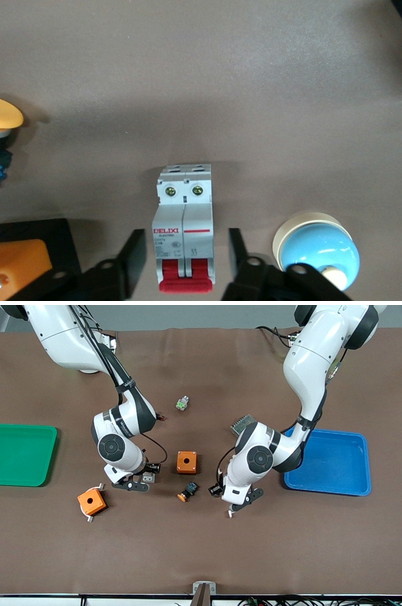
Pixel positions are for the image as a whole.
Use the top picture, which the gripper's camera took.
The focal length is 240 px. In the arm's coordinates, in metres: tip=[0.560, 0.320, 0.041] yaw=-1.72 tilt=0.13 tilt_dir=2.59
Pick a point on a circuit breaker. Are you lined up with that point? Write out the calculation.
Circuit breaker: pixel (184, 226)
Going straight down, the gripper lands at: (186, 239)
Offset right in the image ≈ 0.002 m
Offset up in the image ≈ 0.022 m
Image right, in the arm's axes = (cos(yaw), sin(yaw)) = (cos(-1.72), sin(-1.72)) = (-0.149, -0.989)
Image up, in the arm's axes = (-sin(yaw), cos(yaw)) = (0.989, -0.149)
Move = offset right × image right + offset up × image up = 0.002 × (-0.149, -0.989) + 0.022 × (0.989, -0.149) = (0.021, -0.005) m
New position = tip + move = (0.560, 0.320) + (0.021, -0.005) = (0.581, 0.315) m
Length of the move = √(0.021² + (-0.005)²) = 0.022 m
Lined up (within 0.02 m)? 0.022 ≥ 0.02, so no
